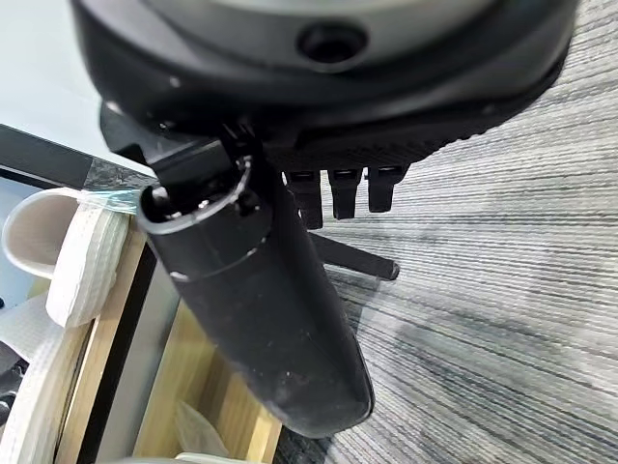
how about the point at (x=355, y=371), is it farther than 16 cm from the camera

no

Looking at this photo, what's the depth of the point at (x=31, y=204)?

26.1 cm

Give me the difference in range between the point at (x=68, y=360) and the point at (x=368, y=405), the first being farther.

13.8 cm

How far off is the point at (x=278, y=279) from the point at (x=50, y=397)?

26.7 cm

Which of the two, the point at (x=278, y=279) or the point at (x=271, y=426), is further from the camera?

the point at (x=271, y=426)

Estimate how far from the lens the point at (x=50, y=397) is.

21.9 cm

